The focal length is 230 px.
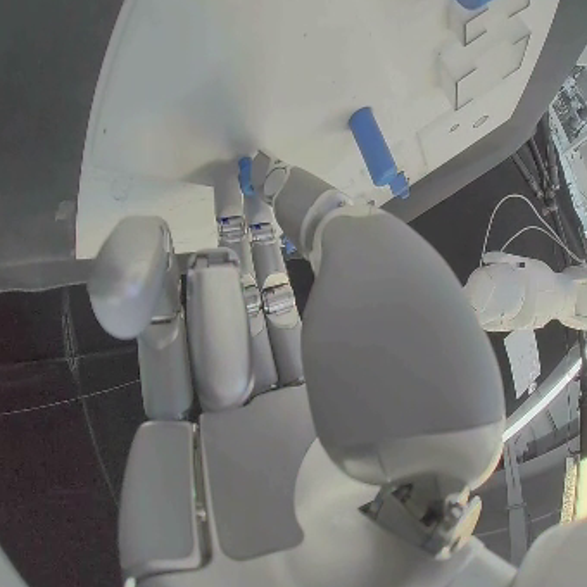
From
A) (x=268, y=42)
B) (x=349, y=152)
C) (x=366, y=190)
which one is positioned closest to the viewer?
(x=268, y=42)

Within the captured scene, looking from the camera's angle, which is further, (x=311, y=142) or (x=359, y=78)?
(x=311, y=142)

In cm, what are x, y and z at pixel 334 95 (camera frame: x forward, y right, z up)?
(10.8, 2.1, 8.7)

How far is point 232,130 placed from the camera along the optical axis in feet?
0.336

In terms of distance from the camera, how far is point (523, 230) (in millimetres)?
502

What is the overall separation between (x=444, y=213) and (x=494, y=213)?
17.4 centimetres

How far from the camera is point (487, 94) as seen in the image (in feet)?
0.447

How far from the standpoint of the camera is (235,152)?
4.65 inches

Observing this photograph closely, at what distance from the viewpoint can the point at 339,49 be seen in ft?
0.267

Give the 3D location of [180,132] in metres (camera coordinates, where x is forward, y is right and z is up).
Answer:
(0.090, -0.054, 0.057)

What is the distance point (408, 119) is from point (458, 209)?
25.35 inches

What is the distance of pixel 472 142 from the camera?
247mm

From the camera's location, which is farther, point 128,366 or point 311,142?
point 128,366

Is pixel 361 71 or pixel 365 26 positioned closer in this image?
pixel 365 26

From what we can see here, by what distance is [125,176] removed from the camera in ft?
0.353

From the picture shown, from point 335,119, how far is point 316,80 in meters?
0.036

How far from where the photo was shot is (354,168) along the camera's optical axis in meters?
0.201

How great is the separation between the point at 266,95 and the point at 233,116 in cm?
1.7

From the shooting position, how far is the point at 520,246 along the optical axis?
20.66 inches

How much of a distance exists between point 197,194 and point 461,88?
19.7 centimetres

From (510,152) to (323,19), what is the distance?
717 millimetres

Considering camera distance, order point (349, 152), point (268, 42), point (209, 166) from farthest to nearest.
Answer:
point (349, 152), point (209, 166), point (268, 42)

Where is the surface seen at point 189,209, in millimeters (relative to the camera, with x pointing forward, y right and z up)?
(170, -84, 50)
